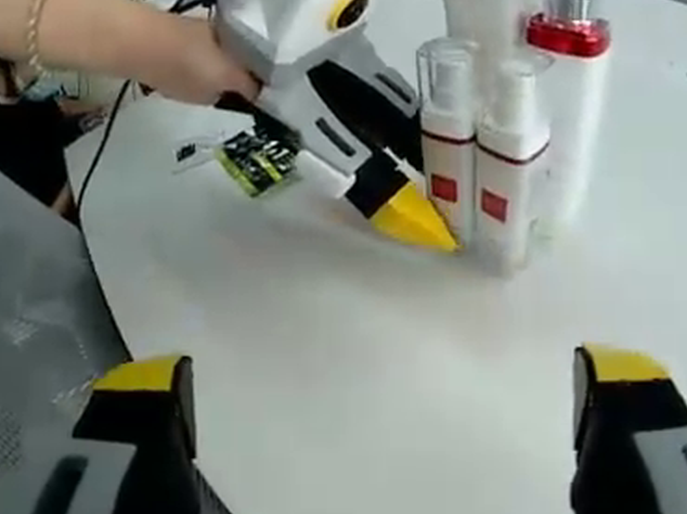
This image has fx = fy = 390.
[request] Of the surface at 580,225 and the surface at 223,262, which is a longer way from the camera?
[reply] surface at 223,262
[request] How far away does the surface at 684,223 sit from the point where this was shot, in millimeters? Leave out the unit.
[reply] 187
[request] Which is the closer of the two, the surface at 531,349 or the surface at 292,2?
[reply] surface at 292,2
[request] Find the depth of the surface at 244,25. Measure in millimeters. Leave out the unit.
[reply] 154
[request] The surface at 333,388 closer than 100 millimeters to the lens? (yes/no)
[reply] No.
